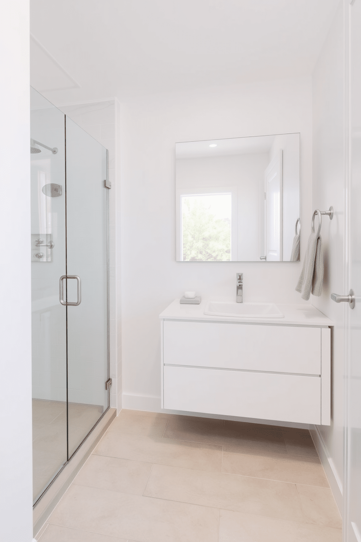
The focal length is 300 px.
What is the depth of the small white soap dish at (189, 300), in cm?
212.5
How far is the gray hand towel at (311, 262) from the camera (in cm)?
172.9
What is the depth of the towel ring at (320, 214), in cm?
163.6
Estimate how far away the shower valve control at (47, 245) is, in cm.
146.1
